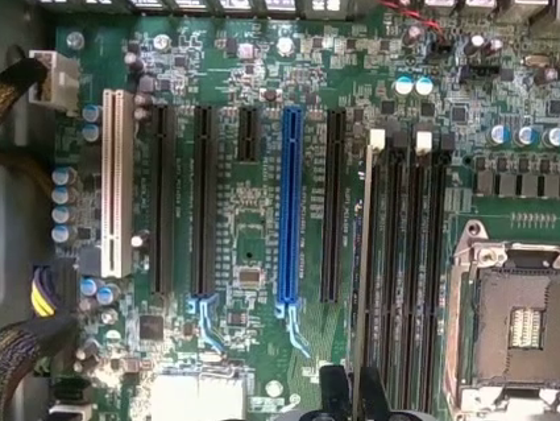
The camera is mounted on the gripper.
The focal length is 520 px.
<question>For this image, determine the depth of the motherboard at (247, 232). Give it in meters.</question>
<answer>Approximately 0.251 m</answer>
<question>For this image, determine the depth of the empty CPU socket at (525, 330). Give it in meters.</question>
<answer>Approximately 0.240 m</answer>
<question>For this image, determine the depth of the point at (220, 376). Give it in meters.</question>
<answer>Approximately 0.249 m</answer>
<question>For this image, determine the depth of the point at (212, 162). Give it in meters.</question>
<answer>Approximately 0.244 m</answer>
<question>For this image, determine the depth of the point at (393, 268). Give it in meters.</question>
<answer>Approximately 0.243 m</answer>
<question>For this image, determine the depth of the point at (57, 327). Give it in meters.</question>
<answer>Approximately 0.197 m</answer>
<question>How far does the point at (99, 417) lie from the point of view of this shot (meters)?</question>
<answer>Approximately 0.260 m</answer>
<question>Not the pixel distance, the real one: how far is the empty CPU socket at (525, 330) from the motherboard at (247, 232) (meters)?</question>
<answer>Approximately 0.142 m</answer>
